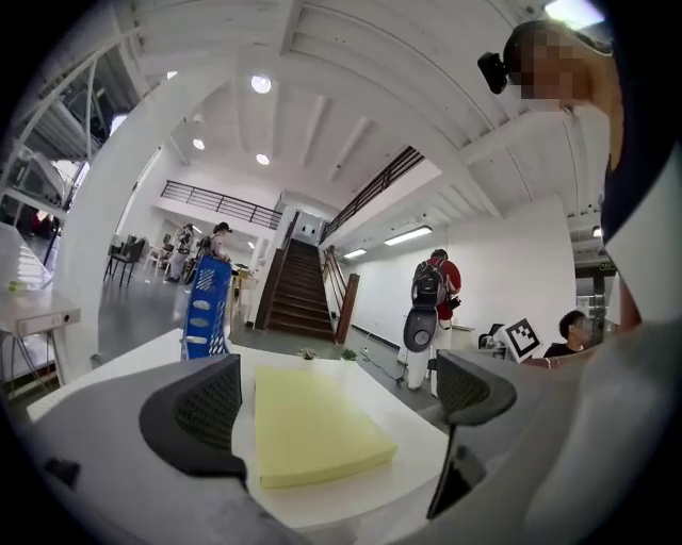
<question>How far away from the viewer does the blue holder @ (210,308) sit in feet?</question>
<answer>1.2 feet</answer>
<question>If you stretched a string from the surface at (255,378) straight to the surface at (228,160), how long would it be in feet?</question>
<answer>29.1 feet</answer>
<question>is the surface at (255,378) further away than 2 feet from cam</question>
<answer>no</answer>
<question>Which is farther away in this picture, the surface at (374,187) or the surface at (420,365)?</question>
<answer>the surface at (374,187)</answer>
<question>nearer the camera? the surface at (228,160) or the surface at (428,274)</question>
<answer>the surface at (428,274)</answer>
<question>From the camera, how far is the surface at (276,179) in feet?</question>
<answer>20.9 feet</answer>
